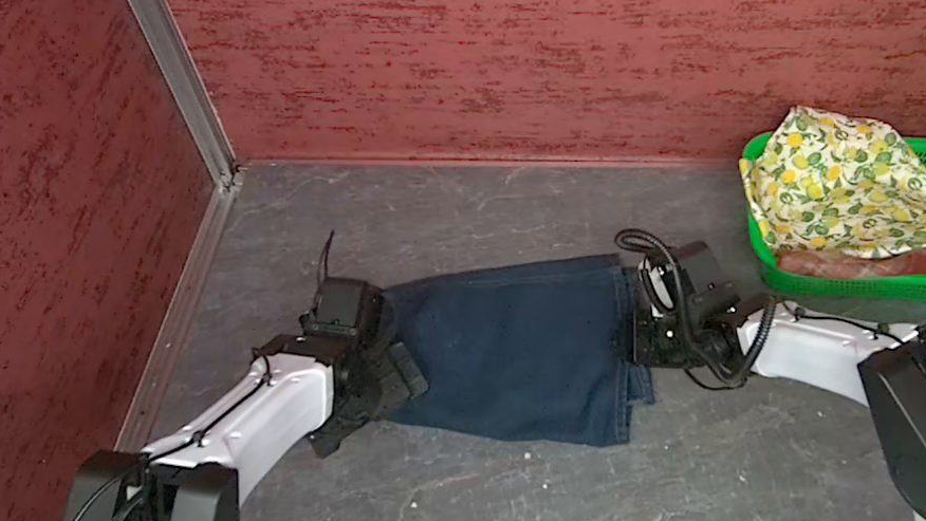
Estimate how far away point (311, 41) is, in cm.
109.3
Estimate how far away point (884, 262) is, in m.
0.97
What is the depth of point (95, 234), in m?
0.94
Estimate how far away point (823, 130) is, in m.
1.13
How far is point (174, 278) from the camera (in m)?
1.14
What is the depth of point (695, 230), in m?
1.16
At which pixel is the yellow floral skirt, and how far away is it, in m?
(830, 185), 1.148 m
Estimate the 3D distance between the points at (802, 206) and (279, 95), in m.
0.81
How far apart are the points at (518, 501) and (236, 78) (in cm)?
74.2
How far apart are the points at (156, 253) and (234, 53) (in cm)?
30.5
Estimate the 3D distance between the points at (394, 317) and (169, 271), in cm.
51.5
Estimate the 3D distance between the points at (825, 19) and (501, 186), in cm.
53.4
